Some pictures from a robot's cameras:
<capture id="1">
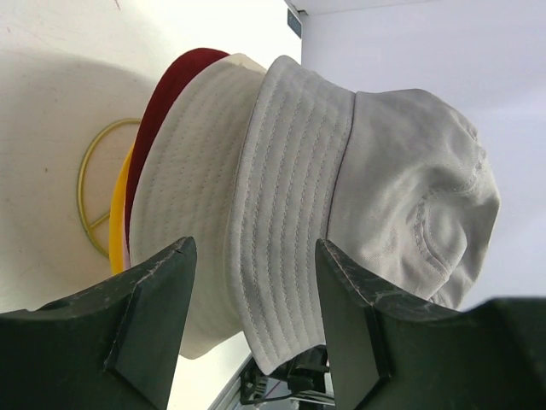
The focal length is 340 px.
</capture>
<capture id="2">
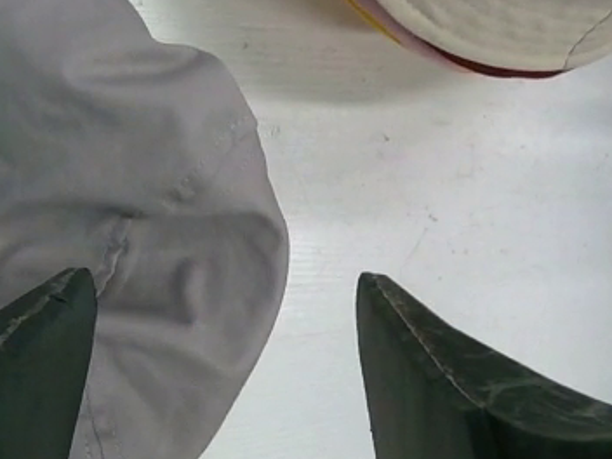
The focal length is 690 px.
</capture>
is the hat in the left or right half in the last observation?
Left
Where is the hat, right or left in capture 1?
Right
